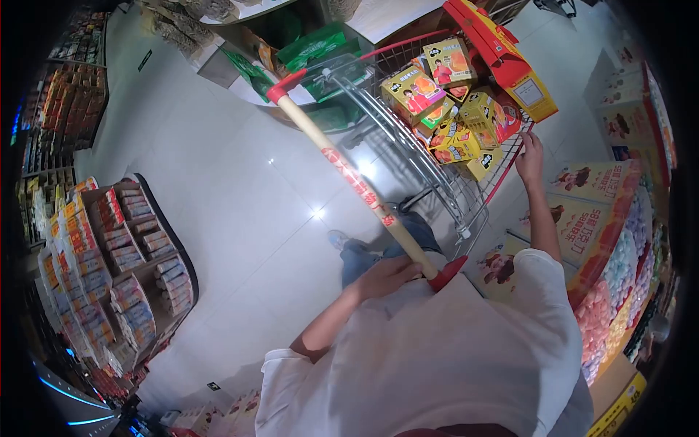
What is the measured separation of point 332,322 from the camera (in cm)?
38.0

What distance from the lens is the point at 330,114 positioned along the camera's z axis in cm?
98.5

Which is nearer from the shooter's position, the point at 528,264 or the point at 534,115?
the point at 528,264

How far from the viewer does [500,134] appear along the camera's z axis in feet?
1.511

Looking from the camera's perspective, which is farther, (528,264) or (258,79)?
(258,79)

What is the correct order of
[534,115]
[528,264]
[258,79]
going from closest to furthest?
[528,264], [534,115], [258,79]

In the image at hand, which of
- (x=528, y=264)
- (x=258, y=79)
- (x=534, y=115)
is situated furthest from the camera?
(x=258, y=79)

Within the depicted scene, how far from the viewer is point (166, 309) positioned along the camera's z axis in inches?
51.31

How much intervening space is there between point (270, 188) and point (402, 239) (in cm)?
118.9

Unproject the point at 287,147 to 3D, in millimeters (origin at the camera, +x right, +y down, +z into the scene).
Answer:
(-359, -456, 1305)

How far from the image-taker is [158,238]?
1350mm

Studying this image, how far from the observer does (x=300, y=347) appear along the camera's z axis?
361mm

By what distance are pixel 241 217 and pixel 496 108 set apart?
154.9cm

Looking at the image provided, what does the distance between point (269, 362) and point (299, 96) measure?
2.442 feet

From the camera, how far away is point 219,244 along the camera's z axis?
4.916 feet

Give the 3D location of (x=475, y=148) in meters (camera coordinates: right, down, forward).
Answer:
(0.355, -0.197, 0.514)

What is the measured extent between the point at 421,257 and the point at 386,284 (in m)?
0.082

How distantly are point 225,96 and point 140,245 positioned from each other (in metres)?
1.260

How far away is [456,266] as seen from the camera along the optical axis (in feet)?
1.299

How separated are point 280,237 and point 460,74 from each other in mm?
1389

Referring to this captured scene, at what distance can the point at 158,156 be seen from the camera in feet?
4.347

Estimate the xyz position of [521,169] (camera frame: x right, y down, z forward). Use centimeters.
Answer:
(40.2, -11.6, 38.2)
